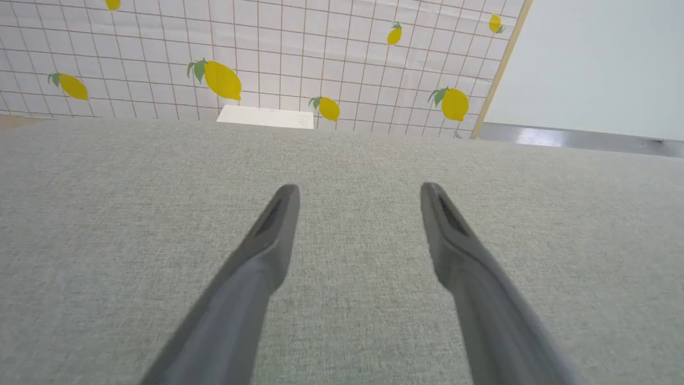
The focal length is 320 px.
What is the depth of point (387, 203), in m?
0.227
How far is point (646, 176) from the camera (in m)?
0.326
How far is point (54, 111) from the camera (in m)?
0.756
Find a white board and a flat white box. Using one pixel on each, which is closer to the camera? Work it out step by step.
White board: at (634, 41), depth: about 101.7 cm
Flat white box: at (265, 115), depth: about 78.0 cm
Comparison: 78.0 < 101.7
Closer: flat white box
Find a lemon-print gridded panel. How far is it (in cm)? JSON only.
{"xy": [257, 34], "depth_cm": 70.7}
